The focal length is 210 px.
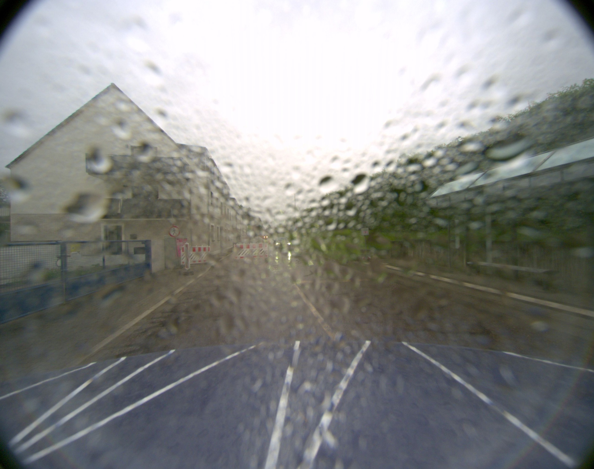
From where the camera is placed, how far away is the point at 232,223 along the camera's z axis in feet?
101

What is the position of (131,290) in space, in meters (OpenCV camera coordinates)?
(-5.51, 1.79, 6.91)

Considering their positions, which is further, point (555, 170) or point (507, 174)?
point (507, 174)

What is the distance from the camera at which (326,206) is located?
25504 millimetres

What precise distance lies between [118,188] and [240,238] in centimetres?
3113

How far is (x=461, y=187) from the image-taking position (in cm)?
627

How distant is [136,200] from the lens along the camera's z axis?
13823 millimetres

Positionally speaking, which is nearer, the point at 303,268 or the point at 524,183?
the point at 524,183

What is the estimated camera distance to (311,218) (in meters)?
34.1

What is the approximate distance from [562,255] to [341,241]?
12.5 metres

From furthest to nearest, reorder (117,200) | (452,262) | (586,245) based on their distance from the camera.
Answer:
(117,200)
(452,262)
(586,245)

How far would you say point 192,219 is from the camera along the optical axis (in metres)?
15.7

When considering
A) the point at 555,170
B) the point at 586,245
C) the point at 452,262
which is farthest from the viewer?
the point at 452,262

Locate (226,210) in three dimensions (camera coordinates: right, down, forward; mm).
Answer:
(-8937, -3328, 26134)

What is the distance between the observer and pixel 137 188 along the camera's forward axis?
15.2 meters

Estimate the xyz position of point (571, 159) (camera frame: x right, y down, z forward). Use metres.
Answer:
(5.25, -1.49, 4.01)

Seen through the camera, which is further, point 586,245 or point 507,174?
point 586,245

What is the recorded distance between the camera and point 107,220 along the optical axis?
14.0 meters

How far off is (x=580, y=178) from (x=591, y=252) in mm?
2139

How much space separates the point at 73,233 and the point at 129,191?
4528mm

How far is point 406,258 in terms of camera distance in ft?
35.0

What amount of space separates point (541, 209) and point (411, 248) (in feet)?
14.8

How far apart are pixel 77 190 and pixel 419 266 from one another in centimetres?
2185
